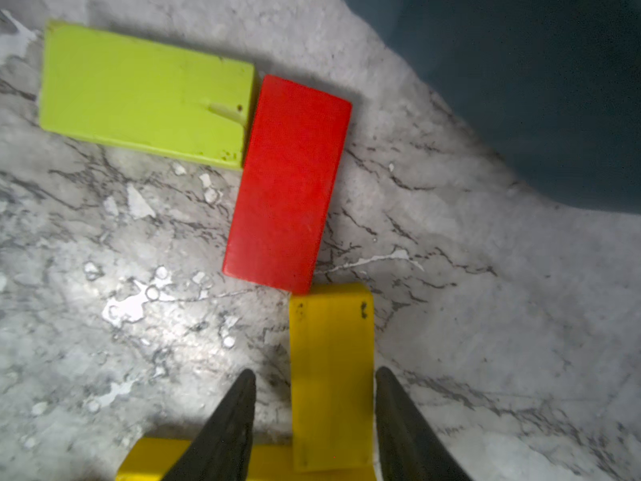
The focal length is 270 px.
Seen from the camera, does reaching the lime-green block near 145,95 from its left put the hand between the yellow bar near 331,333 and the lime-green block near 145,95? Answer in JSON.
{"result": "no"}
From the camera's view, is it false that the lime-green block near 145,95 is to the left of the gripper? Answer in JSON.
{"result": "no"}
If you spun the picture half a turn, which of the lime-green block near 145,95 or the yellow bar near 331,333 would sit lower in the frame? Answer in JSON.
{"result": "the lime-green block"}
